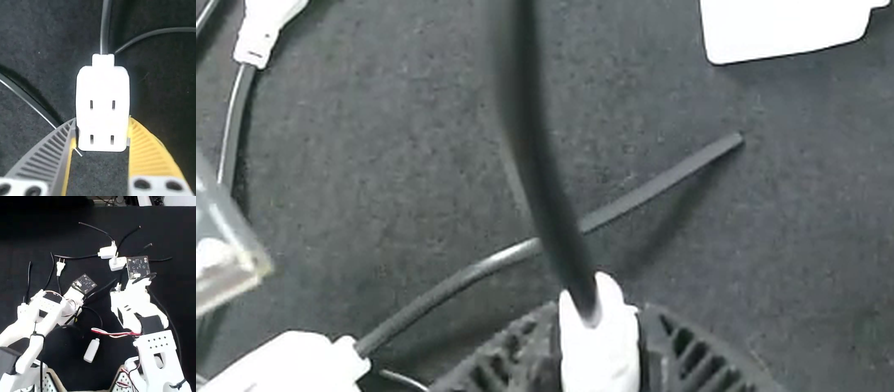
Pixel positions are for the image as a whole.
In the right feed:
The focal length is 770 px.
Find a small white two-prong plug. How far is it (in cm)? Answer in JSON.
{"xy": [596, 377], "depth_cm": 11.8}
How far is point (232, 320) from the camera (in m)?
0.227
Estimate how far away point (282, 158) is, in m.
0.241
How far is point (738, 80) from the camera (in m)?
0.236
